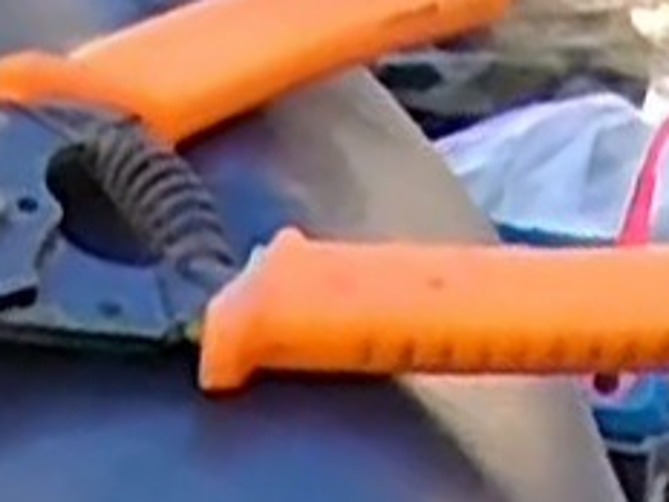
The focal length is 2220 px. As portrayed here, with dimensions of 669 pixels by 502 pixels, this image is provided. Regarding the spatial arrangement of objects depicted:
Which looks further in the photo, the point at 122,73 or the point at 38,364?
the point at 122,73

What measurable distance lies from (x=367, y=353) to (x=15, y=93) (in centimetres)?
6.2

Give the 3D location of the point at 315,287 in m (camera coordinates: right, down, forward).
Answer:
(-0.002, 0.004, 0.259)

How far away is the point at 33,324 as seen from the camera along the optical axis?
0.254 meters

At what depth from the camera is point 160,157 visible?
0.277m

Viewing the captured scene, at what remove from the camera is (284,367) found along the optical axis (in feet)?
0.843

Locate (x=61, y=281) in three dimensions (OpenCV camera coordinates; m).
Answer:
(-0.032, 0.004, 0.260)

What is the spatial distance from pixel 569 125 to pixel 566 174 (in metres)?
0.021

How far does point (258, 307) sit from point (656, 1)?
591 millimetres

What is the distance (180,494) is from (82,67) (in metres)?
0.068

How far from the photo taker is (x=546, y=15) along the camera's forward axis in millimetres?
830

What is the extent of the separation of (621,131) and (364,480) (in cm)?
49.4

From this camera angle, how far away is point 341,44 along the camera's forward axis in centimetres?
31.2

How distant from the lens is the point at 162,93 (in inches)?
11.43

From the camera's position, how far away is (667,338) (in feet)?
0.877

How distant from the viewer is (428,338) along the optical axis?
259mm

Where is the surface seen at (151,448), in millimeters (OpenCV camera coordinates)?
(-21, 22, 249)

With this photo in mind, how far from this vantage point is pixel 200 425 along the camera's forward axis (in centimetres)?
25.3

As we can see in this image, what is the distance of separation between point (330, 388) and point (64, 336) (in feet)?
0.104
